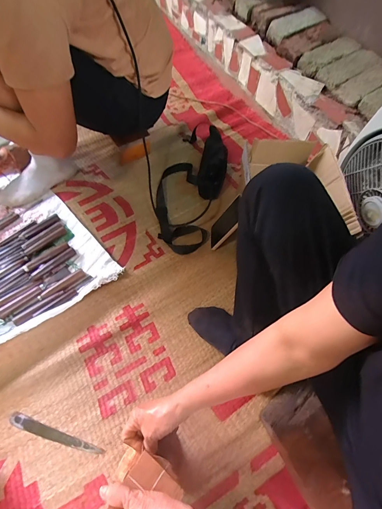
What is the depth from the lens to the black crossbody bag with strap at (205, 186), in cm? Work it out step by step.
Edges: (212, 125), (175, 253)
Physical size across the view ≈ 35.4 cm
Size in the image = √((212 - 175)² + (253 - 125)²) = 133 px
Focal length ≈ 290 px
Depth = focal length × physical size / size in the image = 290 × 35.4 / 133 = 77.2 cm
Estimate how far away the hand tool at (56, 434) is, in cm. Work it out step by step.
Edges: (11, 415), (101, 454)
Physical size across the view ≈ 19.2 cm
Size in the image = √((101 - 11)² + (454 - 415)²) = 98 px
Depth = focal length × physical size / size in the image = 290 × 19.2 / 98 = 56.8 cm
